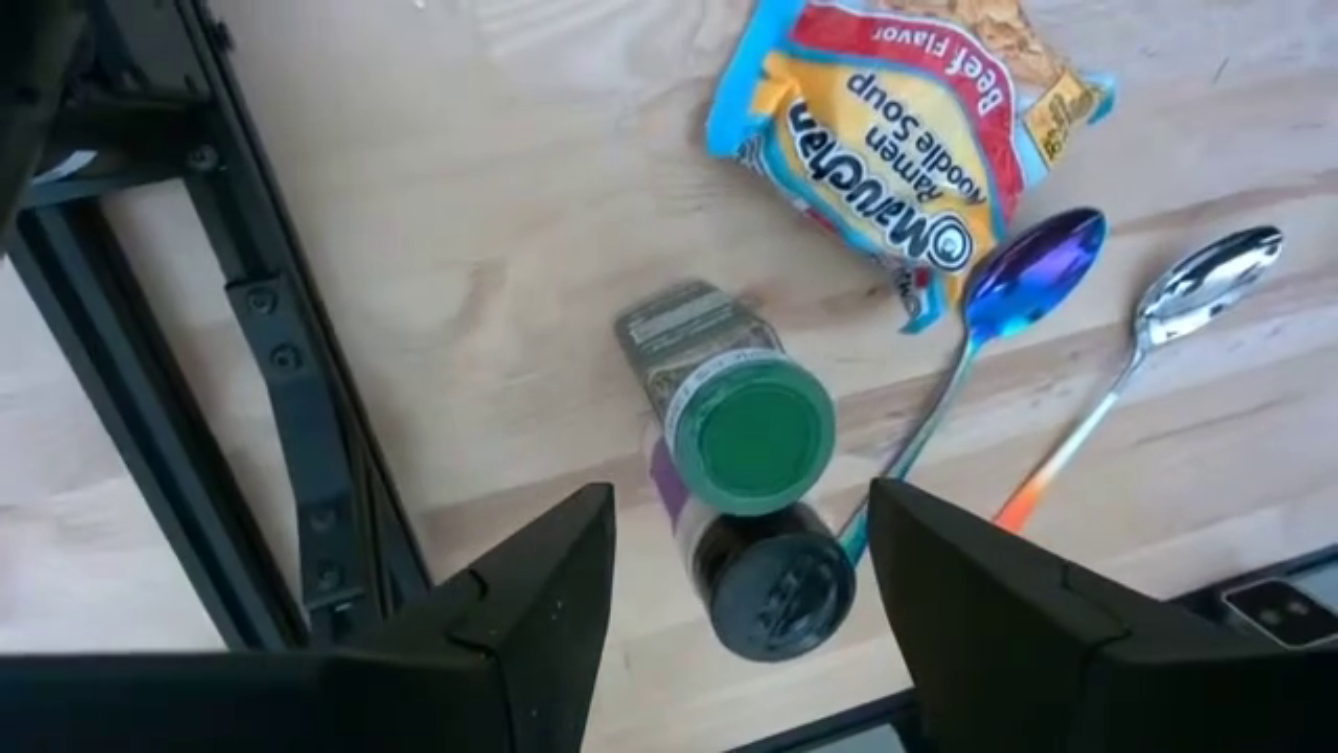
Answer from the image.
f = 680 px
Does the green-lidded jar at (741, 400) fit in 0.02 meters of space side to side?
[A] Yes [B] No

[B] No

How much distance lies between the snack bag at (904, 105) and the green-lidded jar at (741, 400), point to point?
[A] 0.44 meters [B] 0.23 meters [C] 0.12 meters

[C] 0.12 meters

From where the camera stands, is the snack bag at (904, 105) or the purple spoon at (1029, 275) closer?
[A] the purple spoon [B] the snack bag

[B] the snack bag

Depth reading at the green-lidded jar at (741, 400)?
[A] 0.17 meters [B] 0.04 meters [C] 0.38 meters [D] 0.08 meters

[A] 0.17 meters

